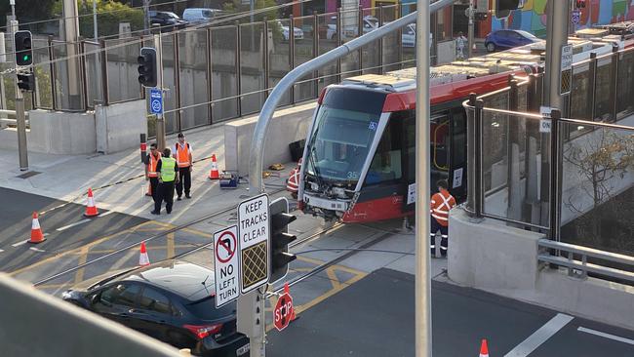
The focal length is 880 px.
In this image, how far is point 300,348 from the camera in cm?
1259

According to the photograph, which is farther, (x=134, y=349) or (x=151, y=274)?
(x=151, y=274)

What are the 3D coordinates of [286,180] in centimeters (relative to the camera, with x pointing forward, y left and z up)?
(2214, 77, -6)

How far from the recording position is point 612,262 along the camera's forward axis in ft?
49.4

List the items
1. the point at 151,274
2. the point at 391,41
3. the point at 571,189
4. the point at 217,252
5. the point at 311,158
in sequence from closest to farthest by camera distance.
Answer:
the point at 217,252, the point at 151,274, the point at 571,189, the point at 311,158, the point at 391,41

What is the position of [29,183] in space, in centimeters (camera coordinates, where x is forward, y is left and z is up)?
(2227, 726, -14)

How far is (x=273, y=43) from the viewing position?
30.7 m

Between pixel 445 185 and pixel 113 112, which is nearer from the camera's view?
pixel 445 185

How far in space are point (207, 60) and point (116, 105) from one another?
175 inches

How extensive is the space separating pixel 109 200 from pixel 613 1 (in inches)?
1746

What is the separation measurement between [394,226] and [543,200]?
4513 millimetres

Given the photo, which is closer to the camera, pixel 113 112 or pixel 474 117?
pixel 474 117

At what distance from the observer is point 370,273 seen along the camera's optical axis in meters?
15.8

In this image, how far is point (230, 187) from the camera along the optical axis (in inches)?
852

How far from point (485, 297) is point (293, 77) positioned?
6.14 m

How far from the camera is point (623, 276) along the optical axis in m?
13.2

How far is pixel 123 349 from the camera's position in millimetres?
1522

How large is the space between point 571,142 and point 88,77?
1549cm

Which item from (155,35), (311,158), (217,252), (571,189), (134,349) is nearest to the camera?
(134,349)

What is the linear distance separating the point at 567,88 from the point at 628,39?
14605 millimetres

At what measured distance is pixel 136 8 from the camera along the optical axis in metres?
63.2

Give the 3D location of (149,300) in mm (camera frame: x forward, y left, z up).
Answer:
(11633, 2209, -1616)

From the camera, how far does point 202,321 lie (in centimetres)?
1116
